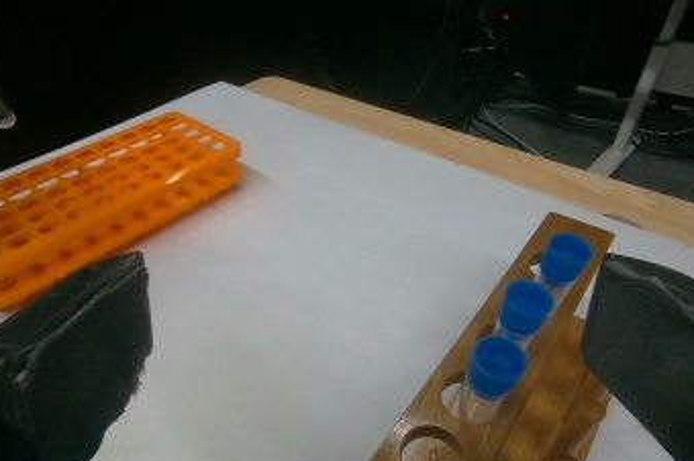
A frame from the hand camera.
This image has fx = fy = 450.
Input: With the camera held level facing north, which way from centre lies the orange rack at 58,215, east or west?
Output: West.
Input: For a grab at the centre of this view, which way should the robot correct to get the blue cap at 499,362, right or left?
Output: Right.
